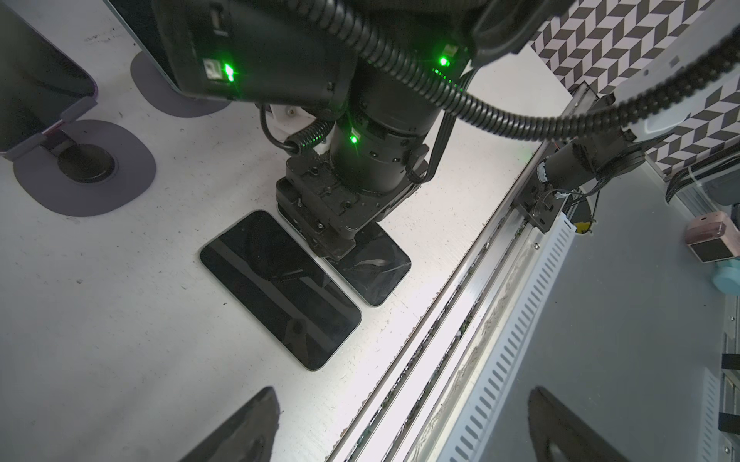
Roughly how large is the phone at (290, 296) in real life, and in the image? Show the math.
Physical size ≈ 14.8 cm
Edges: (227, 230), (339, 346)
Size in the image = sqrt((339 - 227)^2 + (346 - 230)^2) = 161 px
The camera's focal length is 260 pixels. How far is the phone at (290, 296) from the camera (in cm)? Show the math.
Distance from the camera = focal length * physical size / size in the image = 260 * 14.8 / 161 = 23.9 cm
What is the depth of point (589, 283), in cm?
40.5
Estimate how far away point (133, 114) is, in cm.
24.4
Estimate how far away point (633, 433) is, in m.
0.36
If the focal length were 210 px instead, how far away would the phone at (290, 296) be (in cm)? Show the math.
Distance from the camera = focal length * physical size / size in the image = 210 * 14.8 / 161 = 19.3 cm
